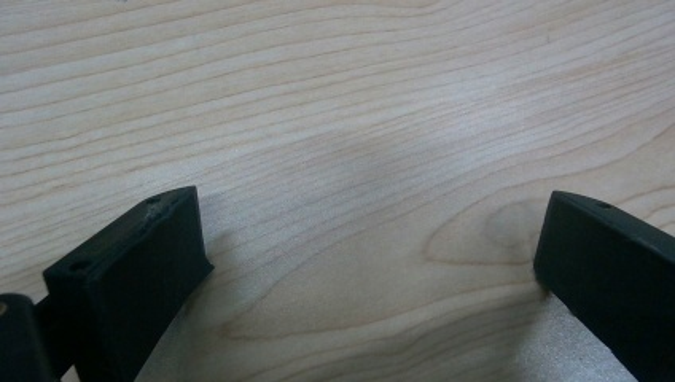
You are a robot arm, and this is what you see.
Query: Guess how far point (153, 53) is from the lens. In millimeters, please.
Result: Roughly 129 mm from the viewpoint.
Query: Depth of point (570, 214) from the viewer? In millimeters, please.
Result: It's about 74 mm away.
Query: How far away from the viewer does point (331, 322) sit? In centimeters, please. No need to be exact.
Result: Roughly 9 cm.
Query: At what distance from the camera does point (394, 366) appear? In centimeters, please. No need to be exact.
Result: Point (394, 366) sits about 9 cm away.
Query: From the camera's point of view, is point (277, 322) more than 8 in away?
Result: no
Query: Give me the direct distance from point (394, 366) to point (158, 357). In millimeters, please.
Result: 59 mm or so.
